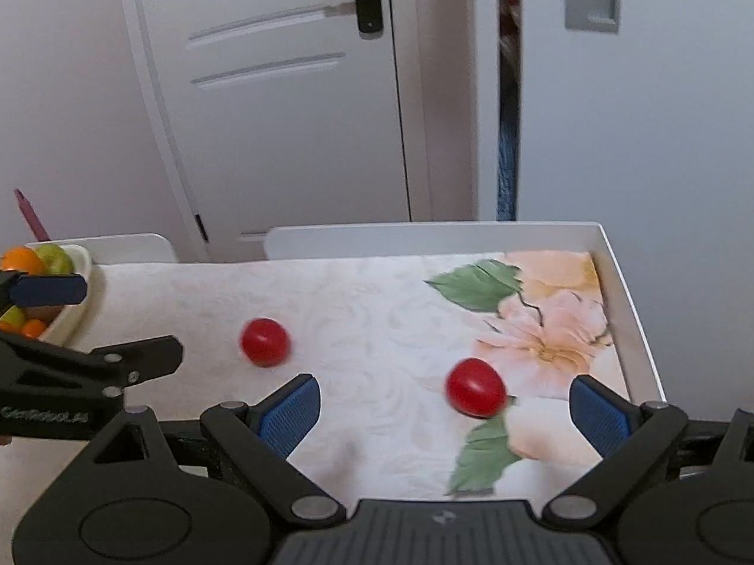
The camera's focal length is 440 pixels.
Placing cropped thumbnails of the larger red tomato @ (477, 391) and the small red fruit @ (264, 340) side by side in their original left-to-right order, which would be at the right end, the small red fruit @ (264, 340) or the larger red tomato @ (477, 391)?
the larger red tomato
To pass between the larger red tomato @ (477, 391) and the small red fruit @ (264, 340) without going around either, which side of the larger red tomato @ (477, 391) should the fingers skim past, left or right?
left
